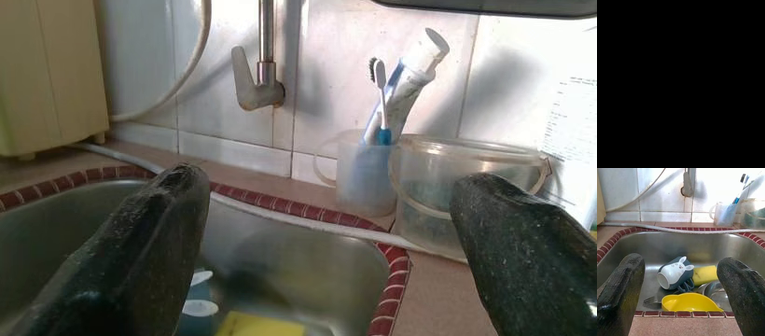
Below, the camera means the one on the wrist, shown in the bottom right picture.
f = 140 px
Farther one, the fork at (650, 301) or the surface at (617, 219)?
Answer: the surface at (617, 219)
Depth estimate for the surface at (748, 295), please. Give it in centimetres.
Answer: 7.0 centimetres
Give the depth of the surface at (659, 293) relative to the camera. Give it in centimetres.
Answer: 41.6 centimetres
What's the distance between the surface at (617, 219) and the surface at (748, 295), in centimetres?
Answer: 53.4 centimetres
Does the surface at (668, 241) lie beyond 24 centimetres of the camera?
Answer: yep
